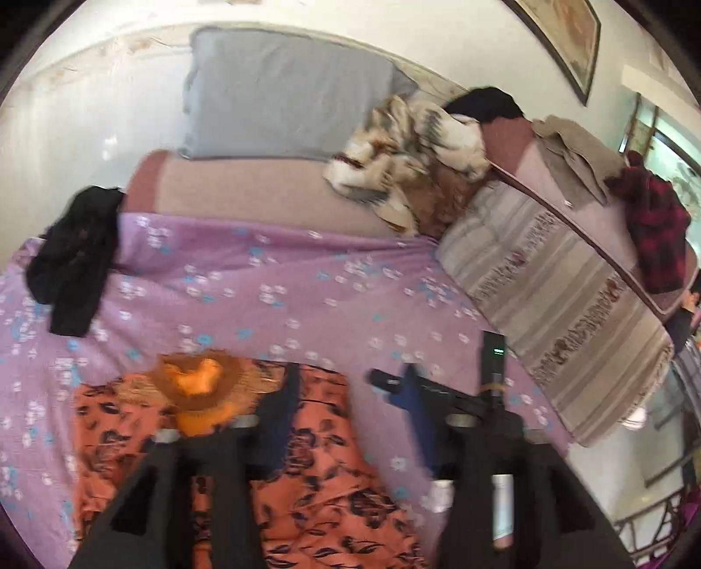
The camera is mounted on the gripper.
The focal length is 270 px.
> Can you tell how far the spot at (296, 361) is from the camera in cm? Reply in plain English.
It's roughly 42.2 cm from the lens.
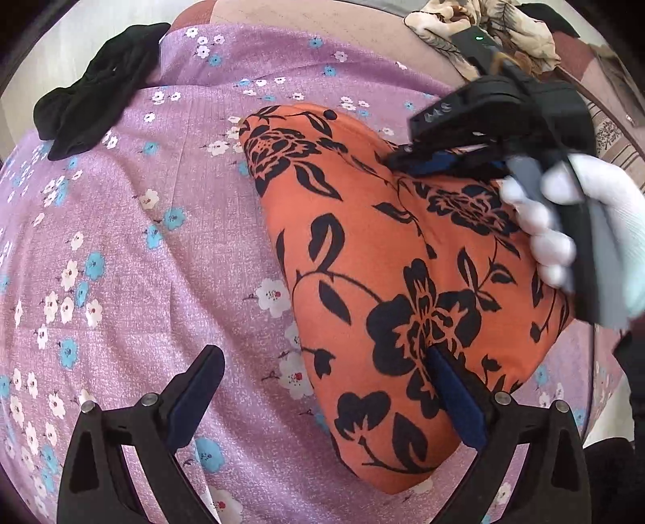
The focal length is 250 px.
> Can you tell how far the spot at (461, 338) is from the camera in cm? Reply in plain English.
It's roughly 11.0 cm from the lens.
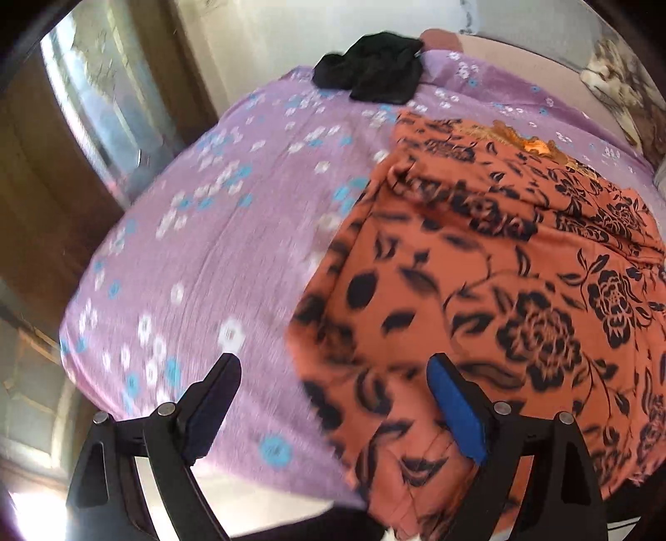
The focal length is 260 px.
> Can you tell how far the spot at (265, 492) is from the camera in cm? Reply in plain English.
It's roughly 11.4 cm from the lens.
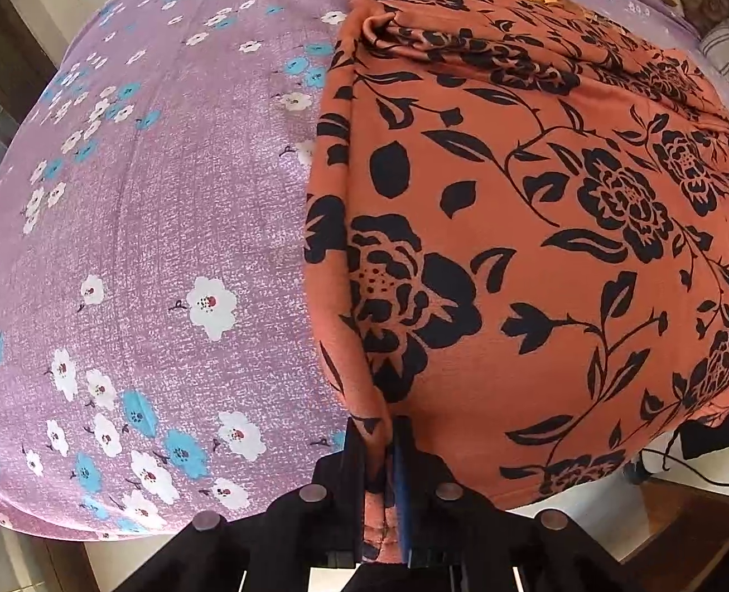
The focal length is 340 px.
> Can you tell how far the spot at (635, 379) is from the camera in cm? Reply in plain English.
It's roughly 12.0 cm from the lens.
